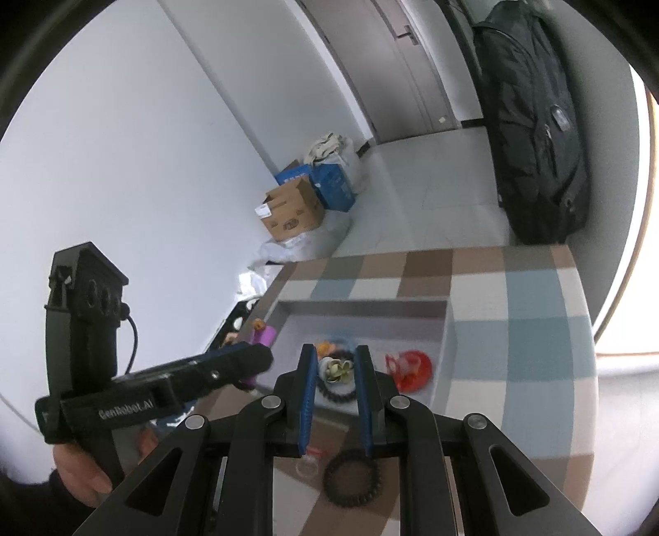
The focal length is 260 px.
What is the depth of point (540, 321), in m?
0.175
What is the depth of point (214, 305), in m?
1.065
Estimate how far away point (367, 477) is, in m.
0.159
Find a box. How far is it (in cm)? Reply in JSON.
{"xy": [291, 209], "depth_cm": 112.4}
